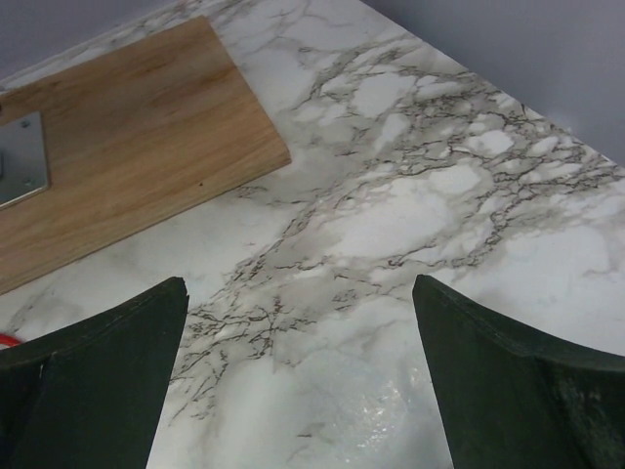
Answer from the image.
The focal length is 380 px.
Range to pixel x=49, y=259 in millimetres?
255
How far off is pixel x=187, y=40 from whoever took this picture in millimetres?
364
I need to know: is pixel x=377, y=88 over 600 millimetres from the camera?
no
Which one is more in the foreground, pixel x=71, y=175 or pixel x=52, y=341?
pixel x=52, y=341
What's the range from the camera to pixel x=305, y=426 in millimetres?
190
Distance of pixel x=377, y=88 relative to pixel x=52, y=341 in millimetres?
290
